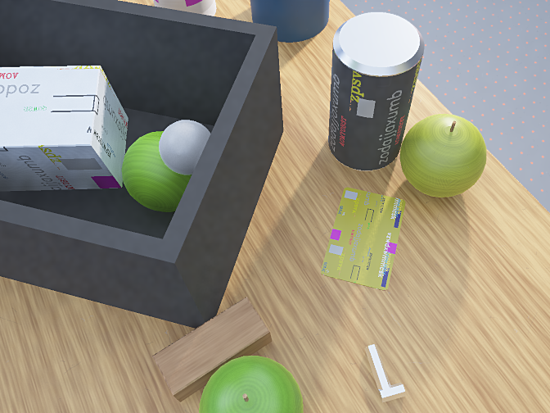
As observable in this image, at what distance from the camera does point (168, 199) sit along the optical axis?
1.326ft

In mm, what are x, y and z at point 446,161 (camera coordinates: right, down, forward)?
(131, -35, 392)

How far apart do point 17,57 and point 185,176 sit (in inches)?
8.88

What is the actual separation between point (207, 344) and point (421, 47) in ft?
0.85

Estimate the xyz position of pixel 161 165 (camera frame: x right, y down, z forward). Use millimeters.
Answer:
(-85, -31, 393)

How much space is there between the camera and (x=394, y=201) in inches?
17.32

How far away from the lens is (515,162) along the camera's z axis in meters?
1.28

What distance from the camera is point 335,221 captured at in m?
0.43

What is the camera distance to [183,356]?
0.36m

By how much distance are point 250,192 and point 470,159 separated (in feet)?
0.57

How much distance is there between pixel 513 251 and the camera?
0.41 metres

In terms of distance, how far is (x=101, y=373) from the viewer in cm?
38.0

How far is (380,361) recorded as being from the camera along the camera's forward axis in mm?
365

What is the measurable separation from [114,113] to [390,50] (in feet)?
0.70

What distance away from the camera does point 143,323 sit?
0.40 m

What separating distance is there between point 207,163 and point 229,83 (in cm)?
13.6

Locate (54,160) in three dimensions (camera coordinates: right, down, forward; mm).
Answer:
(-155, -33, 371)

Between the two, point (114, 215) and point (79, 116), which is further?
point (114, 215)

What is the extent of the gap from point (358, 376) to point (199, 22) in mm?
285
